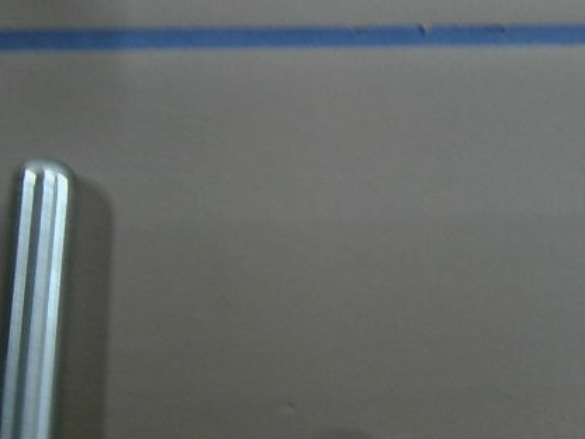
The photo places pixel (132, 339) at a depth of 27 cm.
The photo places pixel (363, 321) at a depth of 27 cm.
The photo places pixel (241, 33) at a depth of 28 cm.
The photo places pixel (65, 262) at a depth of 27 cm.
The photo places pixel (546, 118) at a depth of 28 cm.
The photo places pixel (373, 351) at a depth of 27 cm.
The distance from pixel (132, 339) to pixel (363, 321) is 10 cm.
